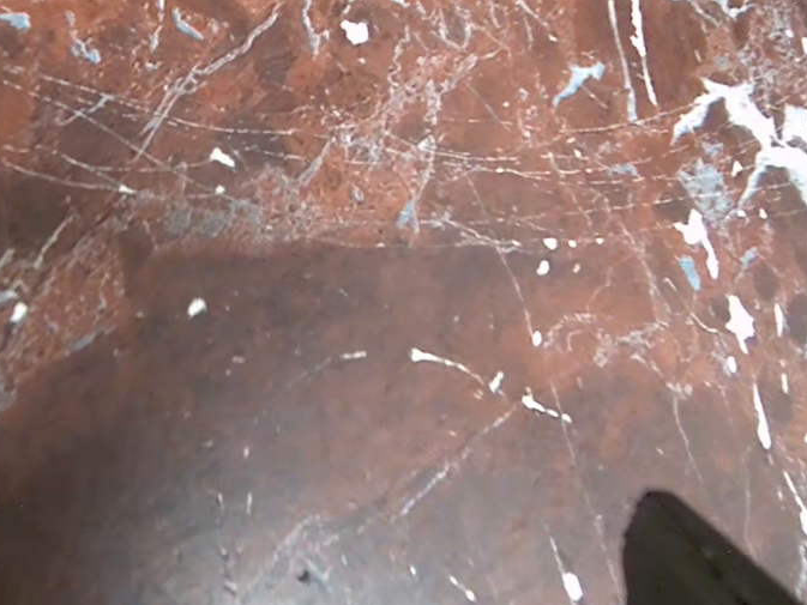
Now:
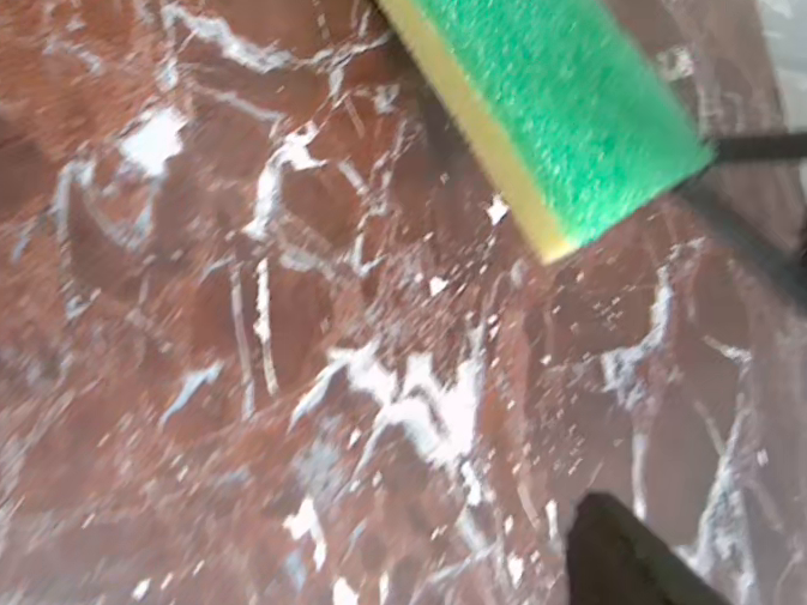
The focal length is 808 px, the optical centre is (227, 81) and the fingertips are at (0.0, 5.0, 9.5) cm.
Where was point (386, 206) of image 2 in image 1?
out of view
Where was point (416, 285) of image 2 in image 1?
[787, 40]
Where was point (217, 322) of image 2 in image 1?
[596, 28]
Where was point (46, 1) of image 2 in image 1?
out of view
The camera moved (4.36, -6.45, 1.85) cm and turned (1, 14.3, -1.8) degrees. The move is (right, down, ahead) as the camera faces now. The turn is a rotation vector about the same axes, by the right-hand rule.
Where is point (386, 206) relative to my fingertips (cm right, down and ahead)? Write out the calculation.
In image 1: out of view, so can't triangulate
Depth by eye ≈ 26.1 cm
Right of the camera ≈ 5.2 cm
Down from the camera ≈ 3.8 cm
Offset = (right, down, depth) - fingertips = (5.2, 3.8, 26.1) - (0.0, 5.0, 9.5) = (5.2, -1.2, 16.6) cm
Between the fingers? no
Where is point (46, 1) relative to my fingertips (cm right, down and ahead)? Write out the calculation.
In image 1: out of view, so can't triangulate
Depth by eye ≈ 19.4 cm
Right of the camera = (x - centre x) · depth / focal length = (46 - 227) · 19.4 / 808 = -4.3 cm
Down from the camera = (y - centre y) · depth / focal length = (1 - 81) · 19.4 / 808 = -1.9 cm
Offset = (right, down, depth) - fingertips = (-4.3, -1.9, 19.4) - (0.0, 5.0, 9.5) = (-4.3, -6.9, 9.9) cm
Between the fingers? no
